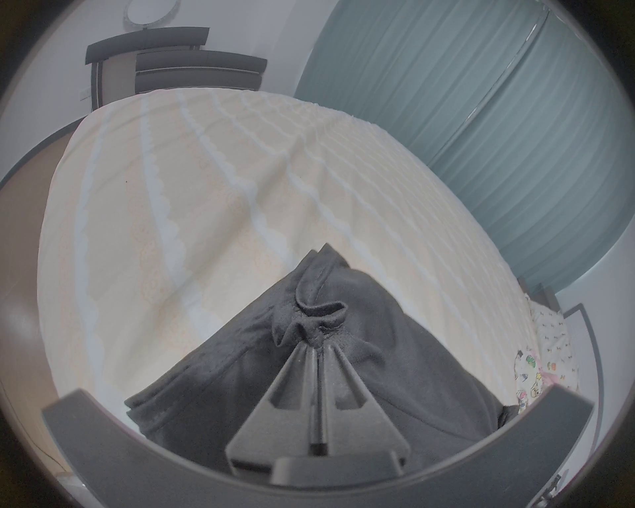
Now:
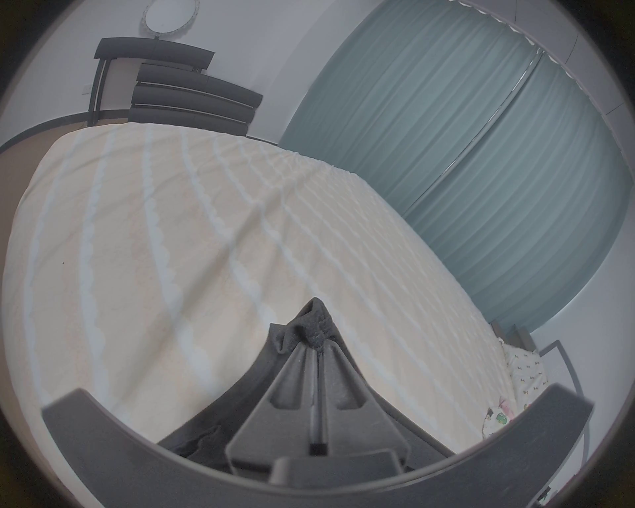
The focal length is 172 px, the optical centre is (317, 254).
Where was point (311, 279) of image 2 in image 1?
[355, 193]
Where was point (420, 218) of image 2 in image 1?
[446, 168]
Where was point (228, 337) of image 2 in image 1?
[297, 225]
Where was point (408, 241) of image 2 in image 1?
[435, 185]
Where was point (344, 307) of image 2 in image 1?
[387, 218]
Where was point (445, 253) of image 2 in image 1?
[472, 204]
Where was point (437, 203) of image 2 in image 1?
[461, 152]
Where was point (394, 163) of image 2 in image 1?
[414, 112]
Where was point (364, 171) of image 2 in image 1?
[383, 122]
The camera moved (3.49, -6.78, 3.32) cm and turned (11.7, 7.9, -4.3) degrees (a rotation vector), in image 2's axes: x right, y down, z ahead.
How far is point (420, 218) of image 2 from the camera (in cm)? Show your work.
Same point in image 1: (446, 168)
Lens distortion: too large to triangulate
Depth ≈ 130.6 cm
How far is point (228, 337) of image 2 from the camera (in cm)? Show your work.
Same point in image 1: (297, 225)
Lens distortion: too large to triangulate
Depth ≈ 12.8 cm
